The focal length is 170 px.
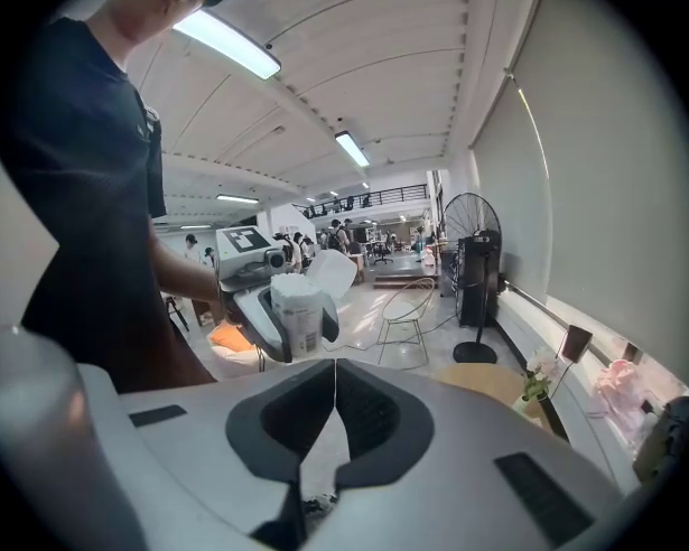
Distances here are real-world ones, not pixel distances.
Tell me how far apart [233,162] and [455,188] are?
4.25m

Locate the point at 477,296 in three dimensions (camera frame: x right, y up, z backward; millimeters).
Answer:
(1571, -242, -1703)

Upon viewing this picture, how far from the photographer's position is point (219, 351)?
120.2 centimetres

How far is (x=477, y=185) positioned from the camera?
7.267 feet

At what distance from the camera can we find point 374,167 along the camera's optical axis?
3590 millimetres

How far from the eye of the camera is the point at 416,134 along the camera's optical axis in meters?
2.35

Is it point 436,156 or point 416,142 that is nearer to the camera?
point 416,142

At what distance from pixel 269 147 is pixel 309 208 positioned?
2.85m

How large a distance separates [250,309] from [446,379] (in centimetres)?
91.3

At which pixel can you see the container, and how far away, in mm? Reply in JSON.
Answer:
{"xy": [296, 316], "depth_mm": 133}

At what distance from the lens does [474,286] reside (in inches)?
67.15

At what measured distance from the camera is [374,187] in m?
4.57

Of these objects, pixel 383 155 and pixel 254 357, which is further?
pixel 383 155

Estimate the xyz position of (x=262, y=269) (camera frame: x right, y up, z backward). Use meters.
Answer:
(-0.104, 0.008, -0.202)

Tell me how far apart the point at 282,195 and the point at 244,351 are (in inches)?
175.69

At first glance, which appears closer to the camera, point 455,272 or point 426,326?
point 426,326

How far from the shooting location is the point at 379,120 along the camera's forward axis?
2003 mm

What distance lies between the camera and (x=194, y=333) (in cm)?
219.7
